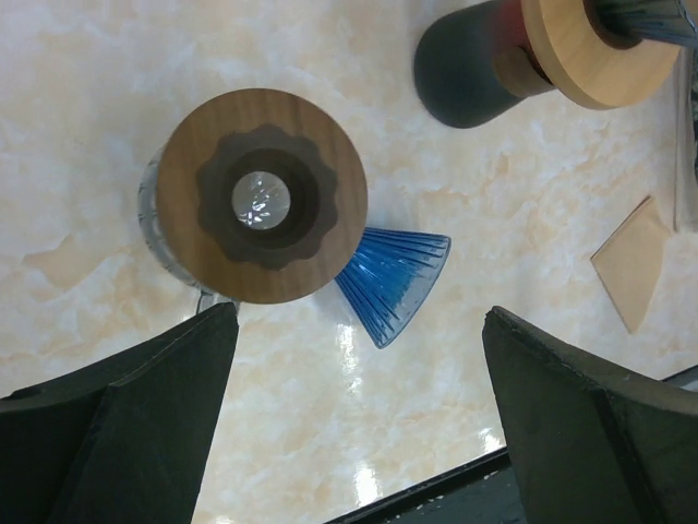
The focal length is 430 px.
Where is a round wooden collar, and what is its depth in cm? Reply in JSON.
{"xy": [245, 131], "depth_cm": 19.0}
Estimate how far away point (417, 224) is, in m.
0.358
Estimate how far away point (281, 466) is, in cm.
33.1
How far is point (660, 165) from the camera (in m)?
0.479
